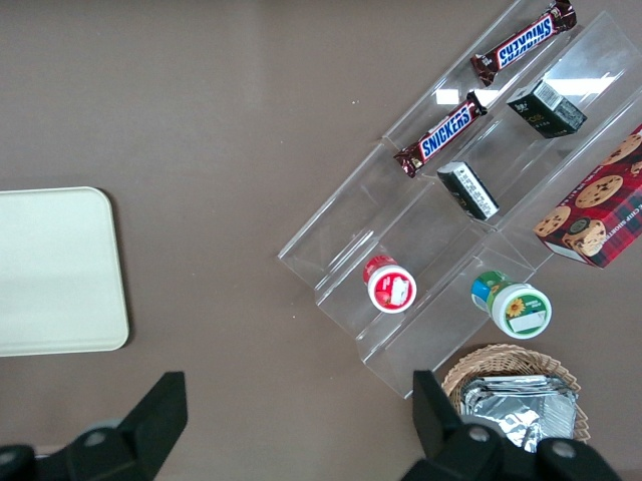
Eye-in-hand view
Question: Tell me the distance from the camera to the surface at x=180, y=183. Tell me briefly.
Answer: It's about 58.5cm away.

Question: Where in the image can you see the red-lidded?
Answer: x=389, y=285

